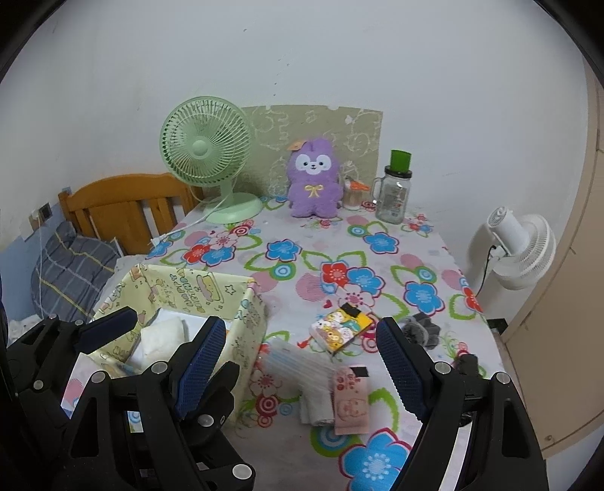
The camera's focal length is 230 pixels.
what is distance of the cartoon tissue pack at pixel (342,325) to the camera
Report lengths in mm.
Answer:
approx. 300 mm
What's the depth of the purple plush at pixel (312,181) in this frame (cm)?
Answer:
approx. 55.5 cm
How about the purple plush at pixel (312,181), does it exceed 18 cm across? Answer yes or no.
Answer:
no
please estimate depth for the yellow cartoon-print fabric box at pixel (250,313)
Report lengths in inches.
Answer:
approx. 9.5 in
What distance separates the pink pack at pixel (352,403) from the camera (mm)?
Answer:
approx. 227 mm
